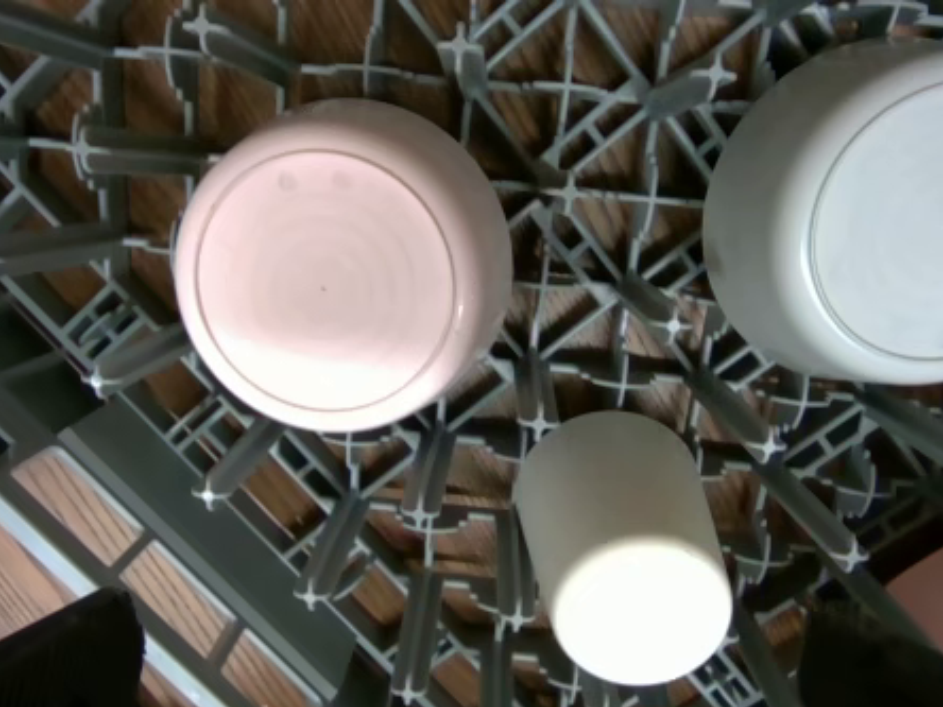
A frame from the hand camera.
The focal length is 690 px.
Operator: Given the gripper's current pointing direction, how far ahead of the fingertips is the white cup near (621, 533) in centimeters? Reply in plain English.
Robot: 9.8 cm ahead.
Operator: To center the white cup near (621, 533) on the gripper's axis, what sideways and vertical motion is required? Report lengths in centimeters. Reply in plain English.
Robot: Move 4.6 cm to the right and 6.2 cm down.
